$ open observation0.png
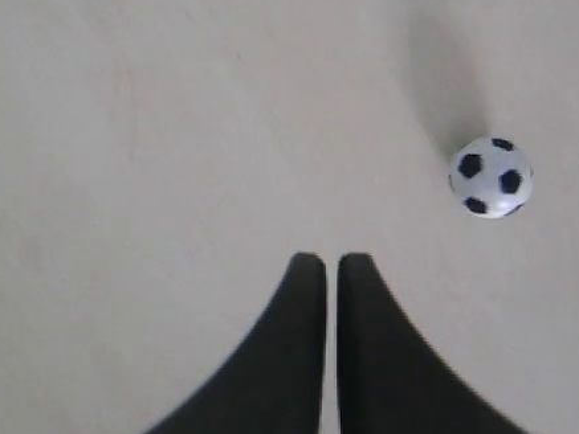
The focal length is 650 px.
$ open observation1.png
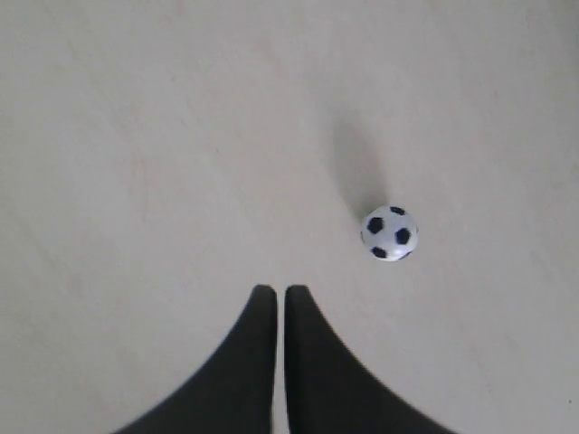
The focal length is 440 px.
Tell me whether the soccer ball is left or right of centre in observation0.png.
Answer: right
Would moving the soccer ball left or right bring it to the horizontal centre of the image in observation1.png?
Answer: left
